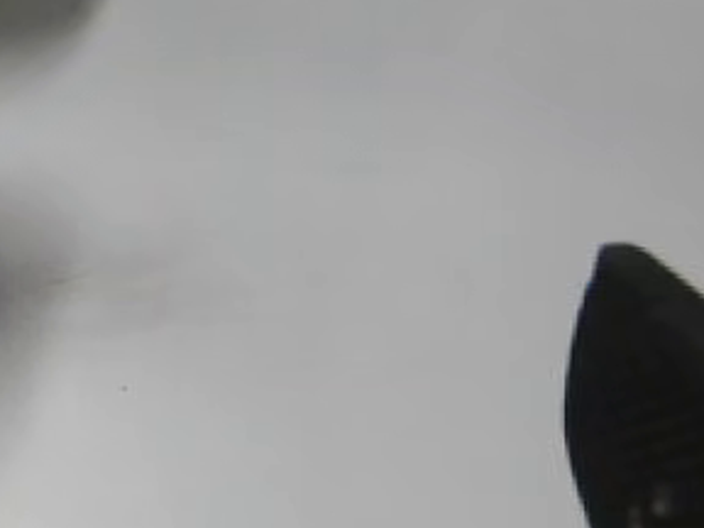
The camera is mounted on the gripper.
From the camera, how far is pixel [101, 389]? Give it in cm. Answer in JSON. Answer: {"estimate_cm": 34.4}
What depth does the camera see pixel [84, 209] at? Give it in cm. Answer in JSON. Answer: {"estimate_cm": 37.5}
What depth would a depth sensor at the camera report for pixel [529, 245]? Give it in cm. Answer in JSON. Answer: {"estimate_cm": 36.8}
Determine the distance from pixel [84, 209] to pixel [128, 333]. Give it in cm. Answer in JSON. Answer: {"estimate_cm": 4.7}
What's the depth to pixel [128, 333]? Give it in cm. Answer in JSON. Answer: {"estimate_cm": 35.4}
